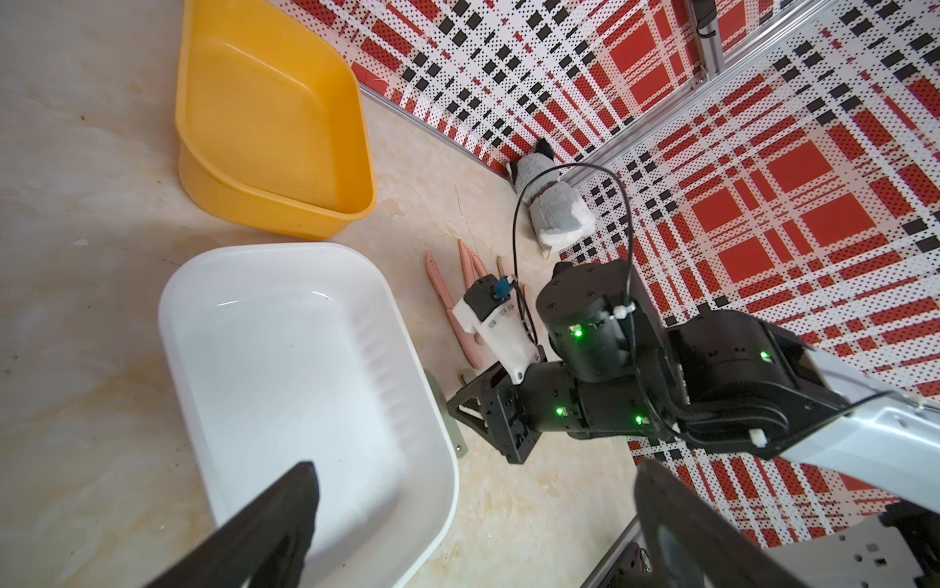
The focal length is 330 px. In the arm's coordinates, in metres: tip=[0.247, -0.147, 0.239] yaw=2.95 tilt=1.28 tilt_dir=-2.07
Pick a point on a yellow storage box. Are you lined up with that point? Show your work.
Yellow storage box: at (275, 160)
Spot straight below the gripper: (237, 533)
Error right in the image ≈ -0.091 m (as if seen from straight overhead; perspective puts the point's pixel right of the landing spot)
Error up in the image ≈ 0.305 m
Image right, in the arm's axes = (cos(yaw), sin(yaw)) = (cos(2.95), sin(2.95)) = (-0.982, 0.190)
Image up, in the arm's axes = (-sin(yaw), cos(yaw)) = (-0.190, -0.982)
Move = error right × image right + error up × image up = -0.091 × (-0.982, 0.190) + 0.305 × (-0.190, -0.982) = (0.031, -0.317) m
Goal = tip + move = (0.247, -0.147) + (0.031, -0.317) = (0.278, -0.464) m
Length of the move = √(0.031² + (-0.317)²) = 0.319 m
Lined up (within 0.02 m)? 0.319 ≥ 0.02, so no
